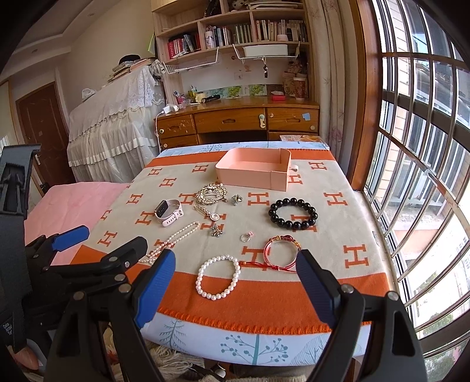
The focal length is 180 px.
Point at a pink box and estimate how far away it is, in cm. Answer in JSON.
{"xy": [265, 177], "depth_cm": 39.1}
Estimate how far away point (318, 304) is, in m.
0.07
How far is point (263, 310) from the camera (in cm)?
20.7
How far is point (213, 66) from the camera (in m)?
1.26
